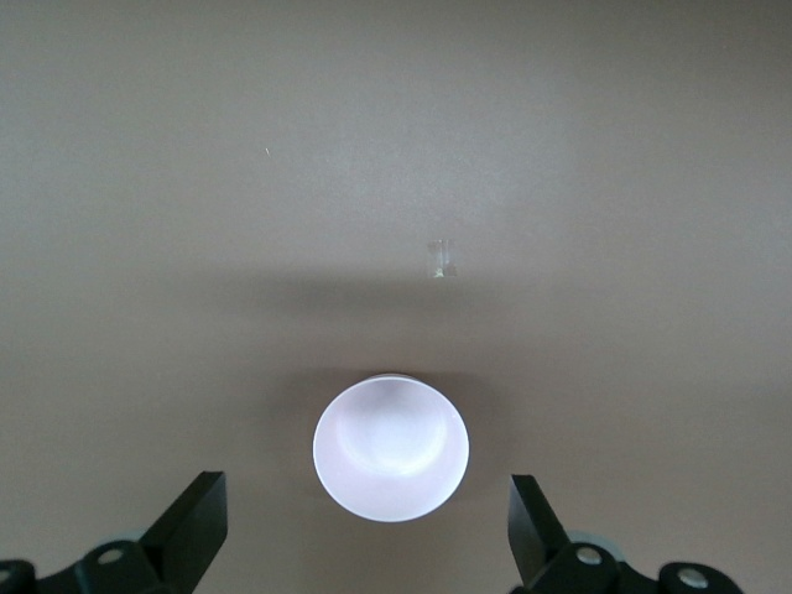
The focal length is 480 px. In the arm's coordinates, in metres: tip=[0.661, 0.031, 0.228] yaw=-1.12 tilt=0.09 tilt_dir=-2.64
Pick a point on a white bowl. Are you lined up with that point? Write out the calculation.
White bowl: at (389, 438)
Spot straight below the gripper: (386, 325)
Gap right in the picture ≈ 0.000 m
Gap up in the picture ≈ -0.098 m
Picture right, in the arm's axes = (cos(yaw), sin(yaw)) = (cos(-1.12), sin(-1.12)) = (0.436, -0.900)
Picture up, in the arm's axes = (-sin(yaw), cos(yaw)) = (0.900, 0.436)
Move = gap right * picture right + gap up * picture up = 0.000 * (0.436, -0.900) + (-0.098) * (0.900, 0.436) = (-0.088, -0.043) m
Target = tip + move = (0.661, 0.031) + (-0.088, -0.043) = (0.573, -0.012) m
Length of the move = sqrt((-0.088)^2 + (-0.043)^2) = 0.098 m
Lined up (within 0.02 m)? 0.098 >= 0.02, so no
